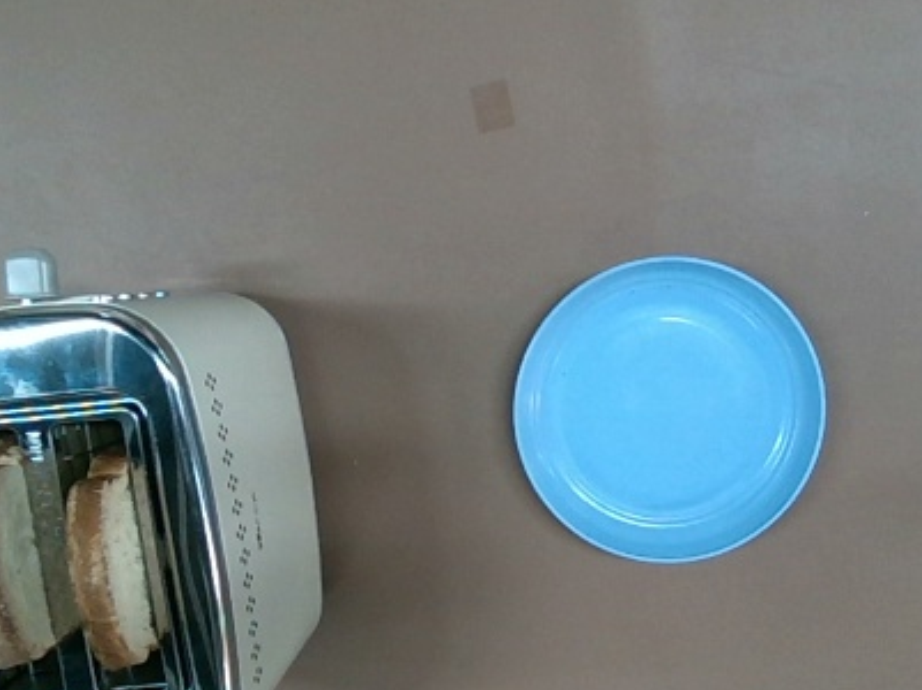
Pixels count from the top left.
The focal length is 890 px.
Tell me how wide the blue plate is. (in centimeters)
about 19.9 centimeters
How far into the scene is the blue plate, counting from the camera? (in centimeters)
about 58.5 centimeters
Please tell me the depth of the bread slice at (102, 532) as seen from the camera. (in centimeters)
about 39.4 centimeters
